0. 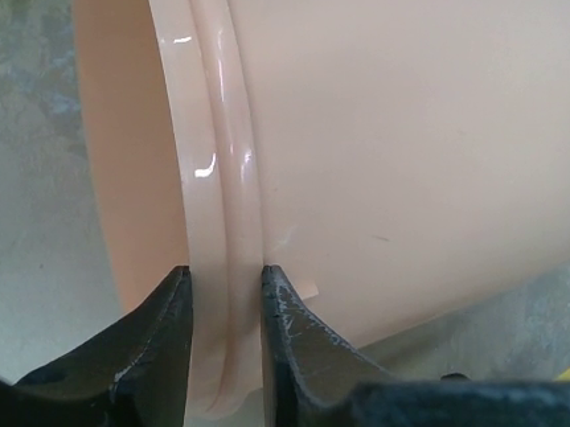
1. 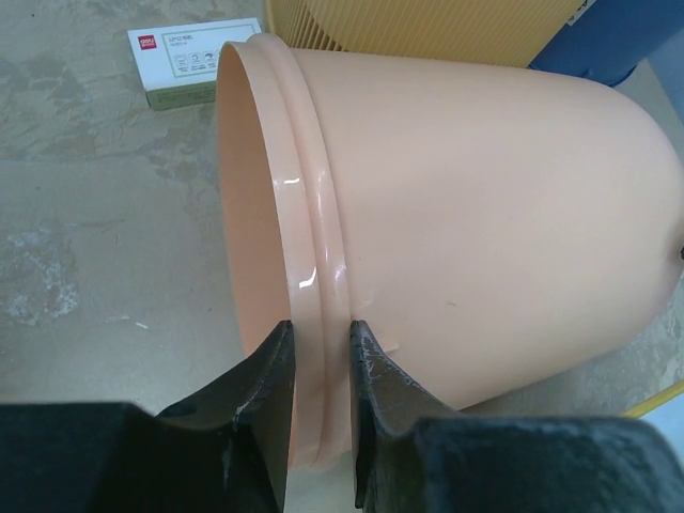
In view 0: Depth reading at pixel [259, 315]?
142 millimeters
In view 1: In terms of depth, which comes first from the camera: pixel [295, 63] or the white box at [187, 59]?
Pixel [295, 63]
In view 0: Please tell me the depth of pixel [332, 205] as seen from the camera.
151 millimeters
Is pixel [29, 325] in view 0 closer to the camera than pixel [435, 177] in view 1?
No
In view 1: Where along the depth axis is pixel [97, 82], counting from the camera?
360 millimeters
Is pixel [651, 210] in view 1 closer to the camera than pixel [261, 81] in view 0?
No
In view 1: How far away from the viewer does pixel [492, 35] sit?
301 millimeters
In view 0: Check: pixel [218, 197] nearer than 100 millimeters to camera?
No
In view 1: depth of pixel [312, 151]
146 millimeters
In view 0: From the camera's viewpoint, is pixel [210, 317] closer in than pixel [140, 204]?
Yes
